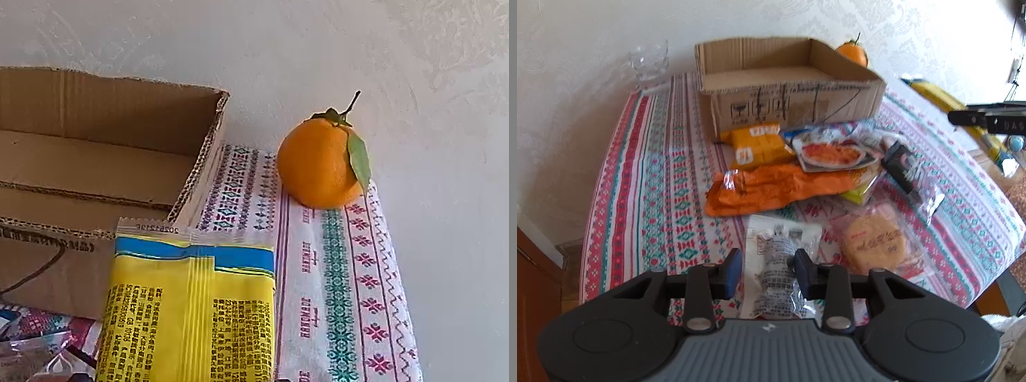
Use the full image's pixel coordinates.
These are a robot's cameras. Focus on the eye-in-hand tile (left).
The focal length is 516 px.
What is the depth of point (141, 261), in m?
0.16
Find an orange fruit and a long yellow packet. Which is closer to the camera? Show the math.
Orange fruit: at (321, 164), depth ~ 42.1 cm
Long yellow packet: at (185, 360), depth ~ 13.7 cm
Compare the depths: 13.7 < 42.1
Closer to the camera: long yellow packet
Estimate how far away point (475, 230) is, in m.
0.53
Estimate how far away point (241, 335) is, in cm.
14.1
